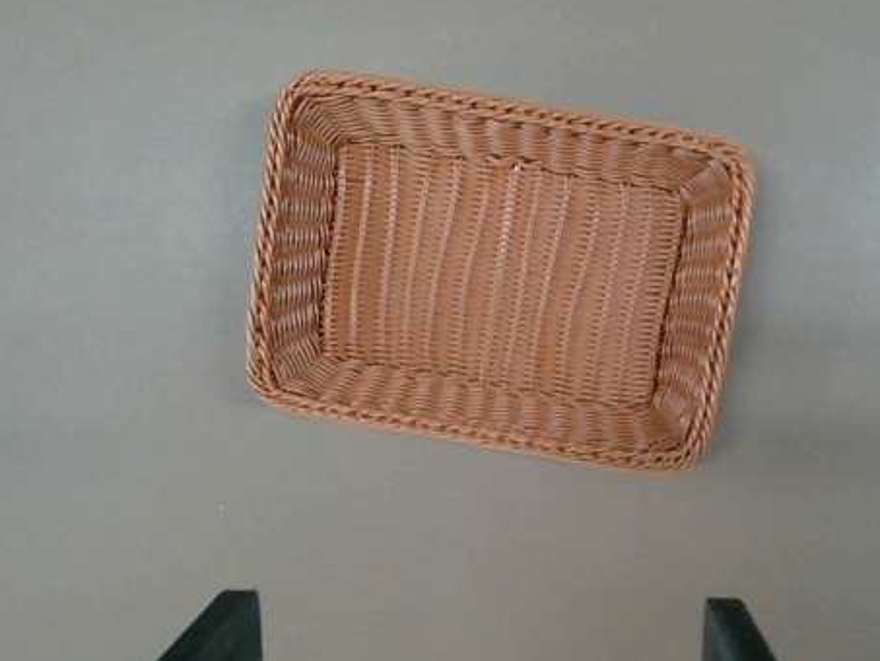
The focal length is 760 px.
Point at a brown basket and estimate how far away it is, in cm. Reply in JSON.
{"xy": [488, 269], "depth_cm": 60.0}
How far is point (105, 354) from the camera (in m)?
0.622
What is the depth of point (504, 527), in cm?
63.0
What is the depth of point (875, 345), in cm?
60.5
